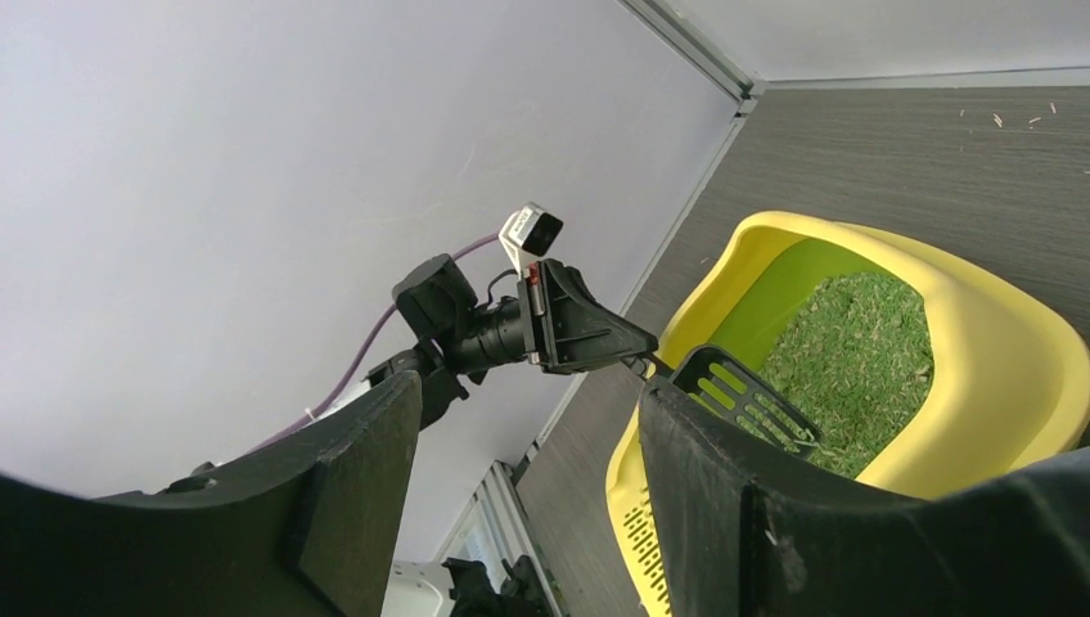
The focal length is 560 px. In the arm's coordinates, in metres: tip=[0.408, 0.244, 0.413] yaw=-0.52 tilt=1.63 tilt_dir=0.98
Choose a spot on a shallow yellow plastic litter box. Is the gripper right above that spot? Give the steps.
Shallow yellow plastic litter box: at (1004, 411)
Where the gripper would land: below the picture
Gap right in the picture ≈ 0.059 m
Gap up in the picture ≈ 0.080 m
Picture right, in the arm's axes = (cos(yaw), sin(yaw)) = (cos(-0.52), sin(-0.52)) = (0.868, -0.497)
Picture up, in the arm's axes = (-sin(yaw), cos(yaw)) = (0.497, 0.868)
Move = gap right * picture right + gap up * picture up = 0.059 * (0.868, -0.497) + 0.080 * (0.497, 0.868) = (0.091, 0.040) m
Goal = tip + move = (0.408, 0.244) + (0.091, 0.040) = (0.499, 0.284) m
Length of the move = sqrt(0.091^2 + 0.040^2) = 0.099 m
Lined up (within 0.02 m)? 0.099 >= 0.02, so no
